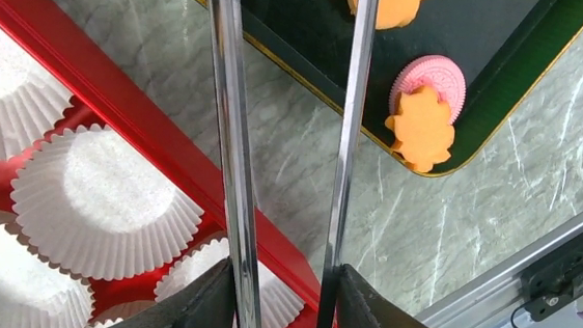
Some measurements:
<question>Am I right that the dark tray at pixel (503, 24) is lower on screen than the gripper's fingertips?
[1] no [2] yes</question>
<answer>1</answer>
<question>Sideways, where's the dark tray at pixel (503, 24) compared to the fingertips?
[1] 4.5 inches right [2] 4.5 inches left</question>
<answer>1</answer>
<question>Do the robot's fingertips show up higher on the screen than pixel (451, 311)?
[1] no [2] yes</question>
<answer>2</answer>
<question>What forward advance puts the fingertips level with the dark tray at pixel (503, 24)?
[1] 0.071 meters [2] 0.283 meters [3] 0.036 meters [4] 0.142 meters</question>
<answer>4</answer>
